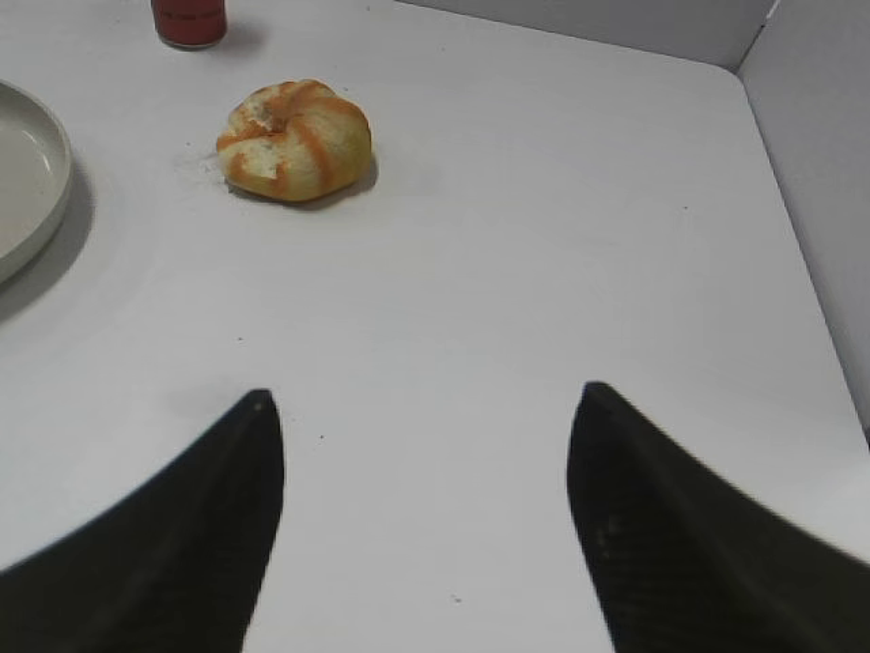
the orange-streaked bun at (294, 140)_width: 9.8 centimeters
